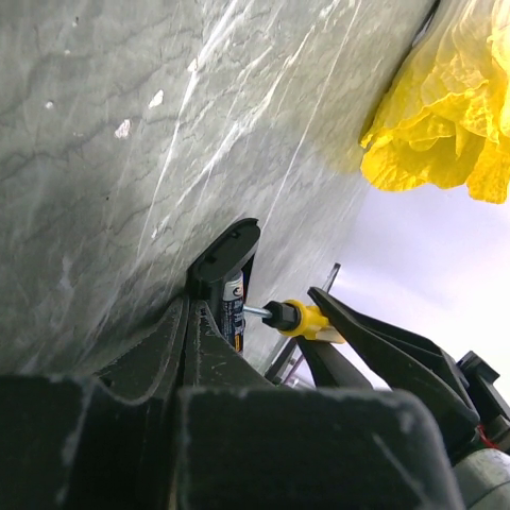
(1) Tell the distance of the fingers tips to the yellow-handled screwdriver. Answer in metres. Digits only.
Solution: 0.082
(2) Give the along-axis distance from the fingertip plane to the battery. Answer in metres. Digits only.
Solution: 0.008
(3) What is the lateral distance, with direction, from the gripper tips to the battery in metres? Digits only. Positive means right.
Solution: 0.016
